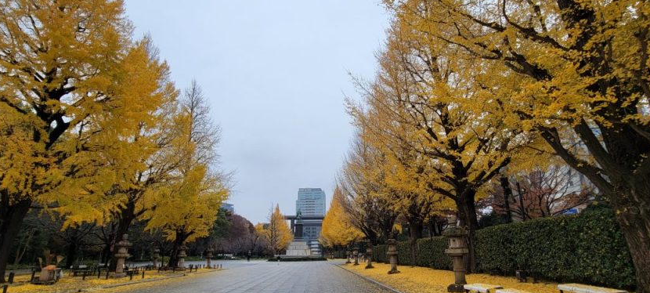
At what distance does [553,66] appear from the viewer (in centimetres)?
760

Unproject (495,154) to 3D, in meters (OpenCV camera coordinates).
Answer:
(4.90, 0.24, 9.95)

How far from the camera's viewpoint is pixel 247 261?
54771mm

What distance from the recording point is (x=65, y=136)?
51.5 ft

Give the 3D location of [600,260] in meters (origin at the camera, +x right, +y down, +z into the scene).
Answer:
(6.41, 2.65, 8.01)

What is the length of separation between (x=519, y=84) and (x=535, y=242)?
5724 mm

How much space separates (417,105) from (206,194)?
16292 mm

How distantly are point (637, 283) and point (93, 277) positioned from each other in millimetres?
21390

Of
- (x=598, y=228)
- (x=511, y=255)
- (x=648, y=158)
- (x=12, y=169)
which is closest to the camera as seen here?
(x=648, y=158)

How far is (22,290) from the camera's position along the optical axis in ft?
37.5

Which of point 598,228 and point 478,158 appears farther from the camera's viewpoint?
point 478,158

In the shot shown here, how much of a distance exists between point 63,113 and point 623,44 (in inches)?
637

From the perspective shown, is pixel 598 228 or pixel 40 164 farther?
pixel 40 164

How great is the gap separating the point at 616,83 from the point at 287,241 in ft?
252

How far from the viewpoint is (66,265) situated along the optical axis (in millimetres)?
33987

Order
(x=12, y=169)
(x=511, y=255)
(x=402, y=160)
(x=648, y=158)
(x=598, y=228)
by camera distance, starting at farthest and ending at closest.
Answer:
(x=402, y=160) → (x=511, y=255) → (x=12, y=169) → (x=598, y=228) → (x=648, y=158)

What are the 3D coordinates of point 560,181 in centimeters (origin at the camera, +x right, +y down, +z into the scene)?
(1615, 239, 2367)

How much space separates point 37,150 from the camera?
11.1 meters

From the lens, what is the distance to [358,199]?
27.4 metres

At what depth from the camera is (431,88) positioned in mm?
11000

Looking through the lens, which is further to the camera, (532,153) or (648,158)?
(532,153)

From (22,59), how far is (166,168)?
31.0 feet

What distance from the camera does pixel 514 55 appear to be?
24.7 ft
